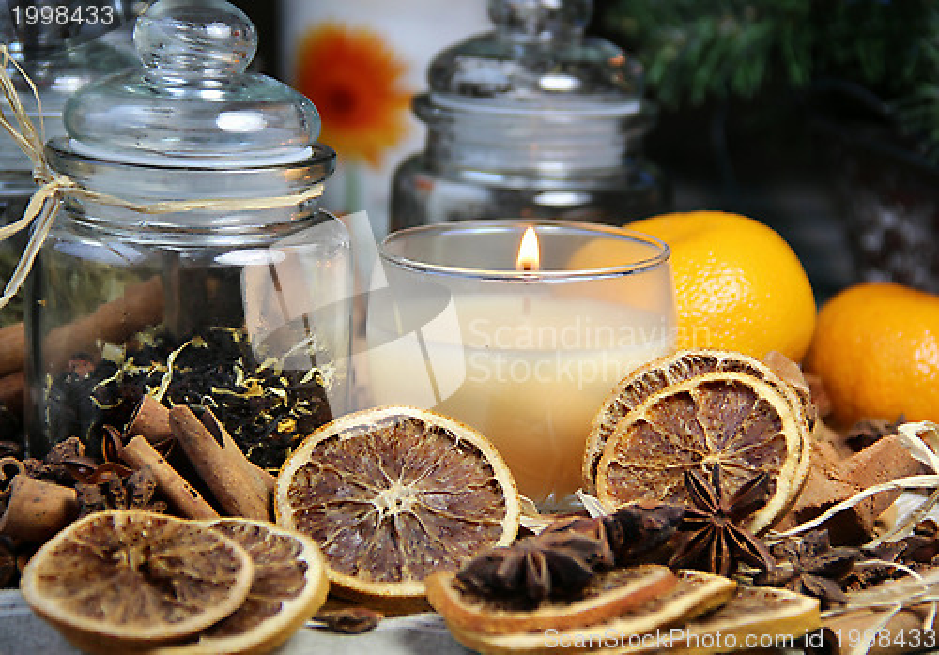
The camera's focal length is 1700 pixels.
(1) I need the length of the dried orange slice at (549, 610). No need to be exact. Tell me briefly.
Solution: Roughly 5 centimeters.
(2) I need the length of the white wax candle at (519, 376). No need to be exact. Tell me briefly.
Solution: Roughly 8 centimeters.
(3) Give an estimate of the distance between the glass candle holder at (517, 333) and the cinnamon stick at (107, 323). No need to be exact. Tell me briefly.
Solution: About 11 centimeters apart.
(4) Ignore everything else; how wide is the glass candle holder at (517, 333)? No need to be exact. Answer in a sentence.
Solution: I'd put it at 8 centimeters.
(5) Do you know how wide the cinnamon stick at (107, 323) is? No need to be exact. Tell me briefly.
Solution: Best guess: 1 centimeter.
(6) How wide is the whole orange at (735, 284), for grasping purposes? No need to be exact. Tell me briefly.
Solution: 6 centimeters
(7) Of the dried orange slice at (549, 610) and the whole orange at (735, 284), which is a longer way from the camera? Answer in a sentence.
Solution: The whole orange sits farther back.
